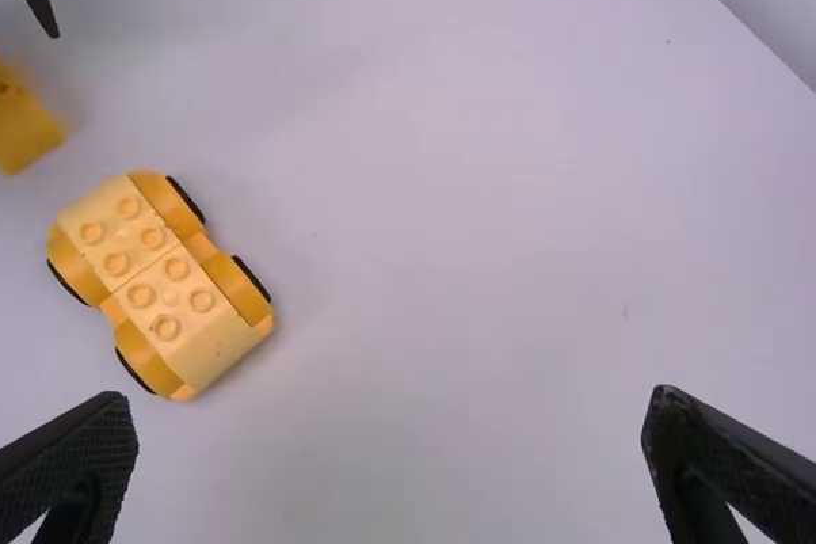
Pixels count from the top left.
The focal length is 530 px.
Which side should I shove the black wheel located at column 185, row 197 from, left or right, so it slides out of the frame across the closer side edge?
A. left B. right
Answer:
B
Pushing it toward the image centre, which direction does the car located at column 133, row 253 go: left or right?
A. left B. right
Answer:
B
